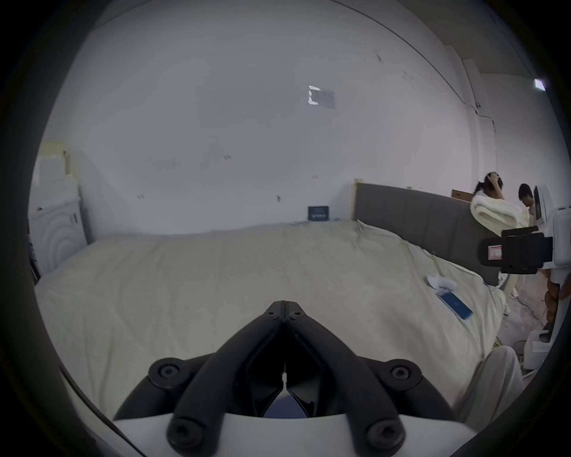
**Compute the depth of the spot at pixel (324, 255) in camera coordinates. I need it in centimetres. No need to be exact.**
70 centimetres.

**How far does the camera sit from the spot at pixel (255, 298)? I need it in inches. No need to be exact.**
17 inches.

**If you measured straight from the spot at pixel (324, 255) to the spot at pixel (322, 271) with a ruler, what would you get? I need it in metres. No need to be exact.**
0.13 metres.

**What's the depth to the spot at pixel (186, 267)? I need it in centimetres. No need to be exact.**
56 centimetres.

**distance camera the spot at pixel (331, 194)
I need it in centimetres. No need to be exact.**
127 centimetres.

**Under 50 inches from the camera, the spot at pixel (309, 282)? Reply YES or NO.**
YES.

